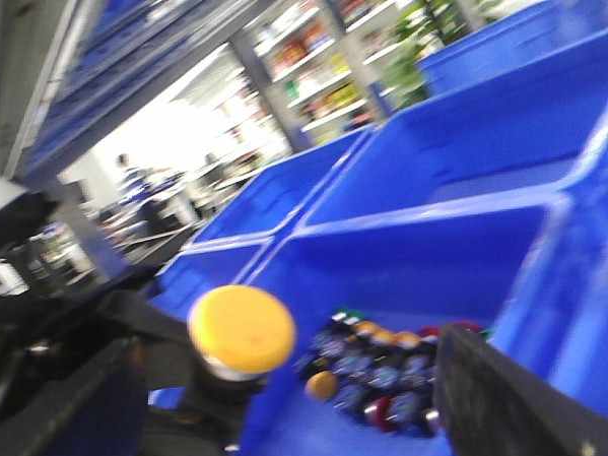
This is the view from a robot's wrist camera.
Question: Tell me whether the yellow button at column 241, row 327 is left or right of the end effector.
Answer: left

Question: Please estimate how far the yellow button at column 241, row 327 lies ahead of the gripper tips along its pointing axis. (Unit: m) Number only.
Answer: 0.055

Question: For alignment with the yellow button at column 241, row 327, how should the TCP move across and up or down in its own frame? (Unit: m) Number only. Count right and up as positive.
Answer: -0.017, -0.022

